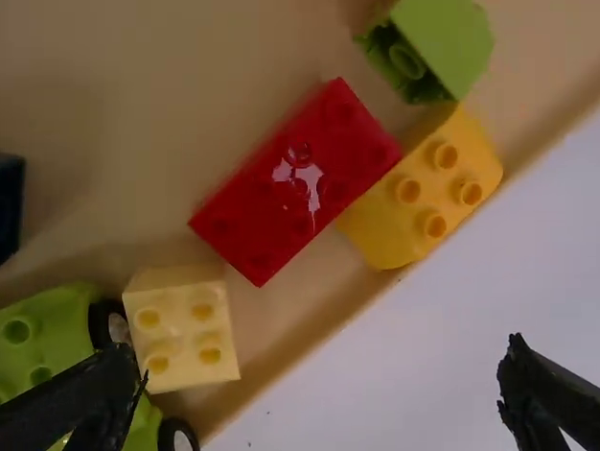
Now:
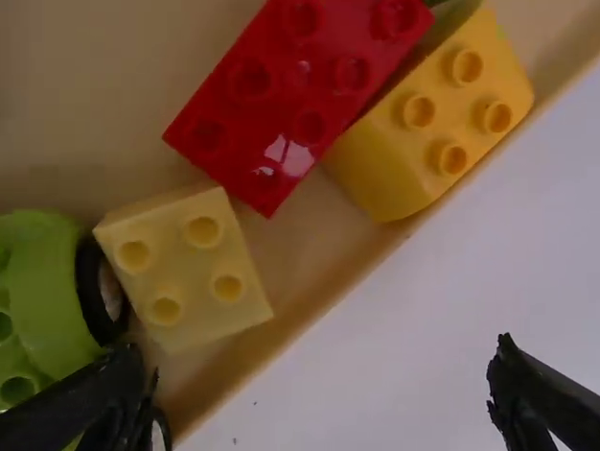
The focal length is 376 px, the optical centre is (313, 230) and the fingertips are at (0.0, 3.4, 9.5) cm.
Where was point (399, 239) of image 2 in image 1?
[391, 282]
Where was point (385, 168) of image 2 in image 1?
[382, 230]
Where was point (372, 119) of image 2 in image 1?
[372, 194]
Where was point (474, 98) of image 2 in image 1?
[452, 179]
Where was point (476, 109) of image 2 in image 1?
[453, 188]
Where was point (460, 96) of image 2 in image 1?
[440, 178]
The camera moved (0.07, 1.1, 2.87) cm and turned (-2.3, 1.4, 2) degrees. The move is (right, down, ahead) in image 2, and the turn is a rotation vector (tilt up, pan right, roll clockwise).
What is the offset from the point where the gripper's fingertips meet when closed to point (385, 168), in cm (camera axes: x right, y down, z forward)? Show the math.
In image 1: (382, 230)
Lens distortion: small
Corrected for the turn = (382, 230) rotated by (2.3, -1.4, -2) degrees = (372, 213)
Parallax in y = 213 - 168 = 45 px
Pixels from centre = 213 - 230 = -17 px
Depth = (focal length * move down - pixels from centre * move ahead) / parallax = (376 * 1.1 - (-17) * 2.87) / 45 = (413.6 - (-48.79)) / 45 = 462.39 / 45 = 10.3 cm
Right of the camera = (x - centre x) * depth / focal length = (385 - 313) * 10.3 / 376 = 2.0 cm
Down from the camera = (y - centre y) * depth / focal length = (168 - 230) * 10.3 / 376 = -1.7 cm
Offset = (right, down, depth) - fingertips = (2.0, -1.7, 10.3) - (0.0, 3.4, 9.5) = (2.0, -5.1, 0.8) cm
Is that point where the fingertips would close? no
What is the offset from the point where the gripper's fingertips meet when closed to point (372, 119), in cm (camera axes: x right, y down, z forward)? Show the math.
In image 1: (372, 194)
Lens distortion: small
Corrected for the turn = (372, 194) rotated by (2.3, -1.4, -2) degrees = (361, 177)
Parallax in y = 177 - 119 = 58 px
Pixels from centre = 177 - 230 = -53 px
Depth = (focal length * move down - pixels from centre * move ahead) / parallax = (376 * 1.1 - (-53) * 2.87) / 58 = (413.6 - (-152.11)) / 58 = 565.71 / 58 = 9.8 cm
Right of the camera = (x - centre x) * depth / focal length = (372 - 313) * 9.8 / 376 = 1.5 cm
Down from the camera = (y - centre y) * depth / focal length = (119 - 230) * 9.8 / 376 = -2.9 cm
Offset = (right, down, depth) - fingertips = (1.5, -2.9, 9.8) - (0.0, 3.4, 9.5) = (1.5, -6.3, 0.3) cm
Is that point where the fingertips would close? no
